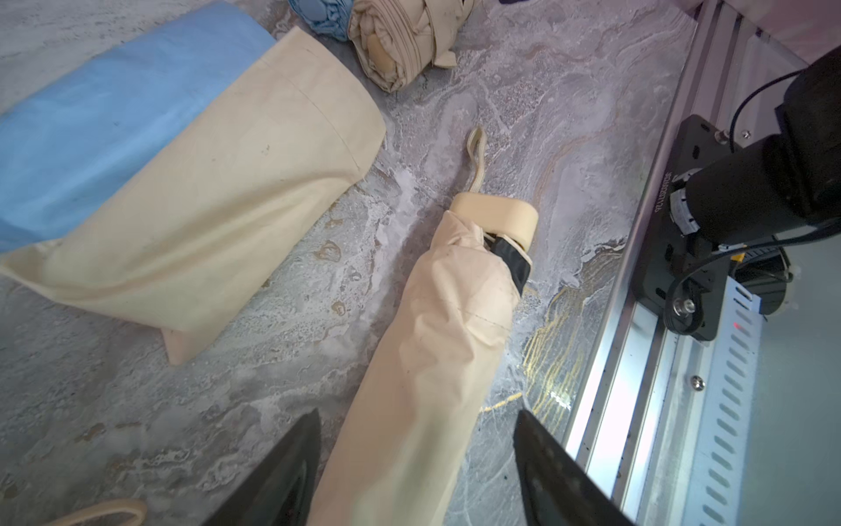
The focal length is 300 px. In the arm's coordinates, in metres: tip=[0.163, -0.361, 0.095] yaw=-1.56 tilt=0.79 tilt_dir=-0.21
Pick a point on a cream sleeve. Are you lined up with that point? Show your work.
Cream sleeve: pixel (423, 364)
Spot straight below the gripper: (399, 407)
Error right in the picture: about 0.011 m
Error up in the picture: about 0.016 m
Picture right, in the arm's axes = (cos(yaw), sin(yaw)) = (cos(-1.56), sin(-1.56)) = (0.011, -1.000)
Picture up, in the arm's axes = (-sin(yaw), cos(yaw)) = (1.000, 0.011)
Move = error right * picture right + error up * picture up = 0.011 * (0.011, -1.000) + 0.016 * (1.000, 0.011) = (0.016, -0.011) m
Target = tip + move = (0.163, -0.361) + (0.016, -0.011) = (0.179, -0.372) m
Distance to move = sqrt(0.016^2 + (-0.011)^2) = 0.019 m
Lined up (within 0.02 m)? 0.019 < 0.02, so yes
